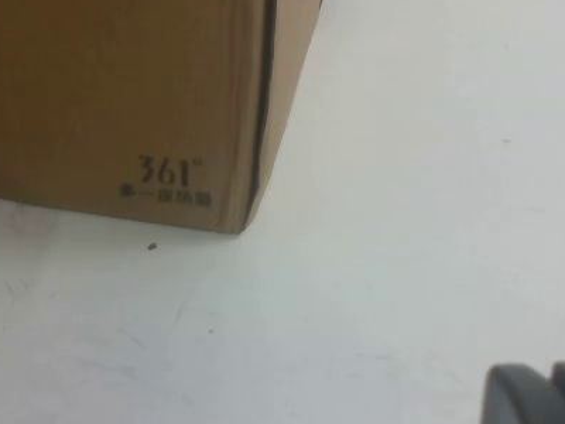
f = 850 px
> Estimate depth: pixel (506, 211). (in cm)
38.6
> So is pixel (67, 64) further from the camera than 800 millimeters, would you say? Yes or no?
No
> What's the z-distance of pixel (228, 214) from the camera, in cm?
34.8
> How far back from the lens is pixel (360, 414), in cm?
28.5
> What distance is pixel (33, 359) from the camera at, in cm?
29.0
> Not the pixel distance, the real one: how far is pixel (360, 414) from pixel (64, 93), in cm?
16.1
